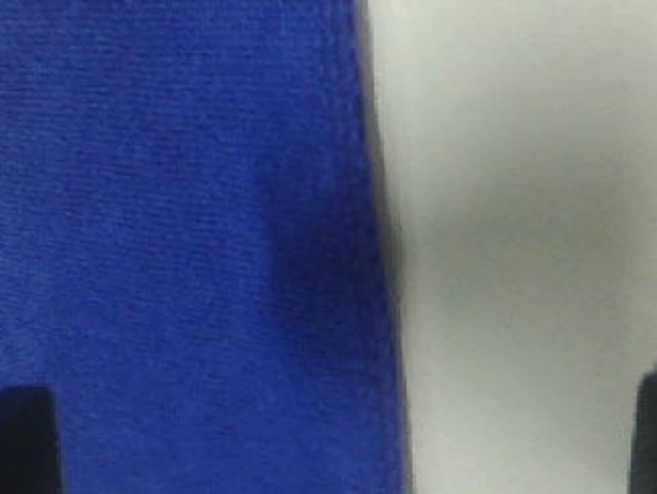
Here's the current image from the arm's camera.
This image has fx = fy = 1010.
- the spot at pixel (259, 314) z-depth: 6.2in
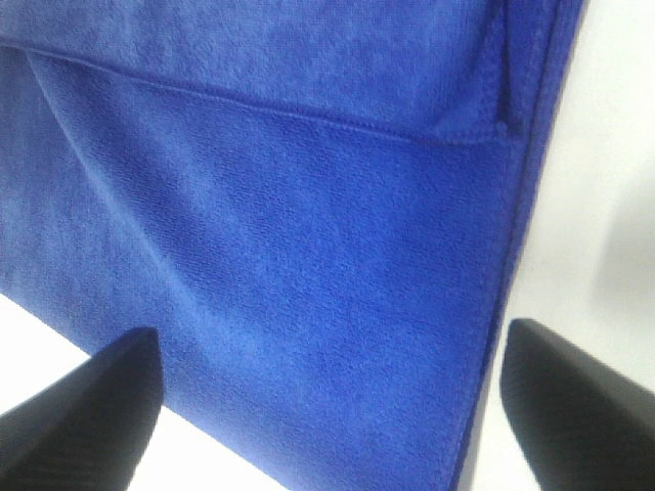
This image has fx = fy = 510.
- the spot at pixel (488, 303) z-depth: 6.5in
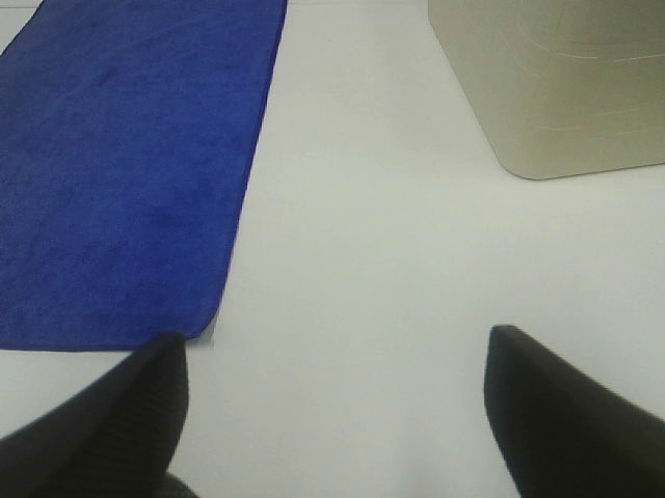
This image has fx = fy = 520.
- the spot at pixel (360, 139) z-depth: 14.6in
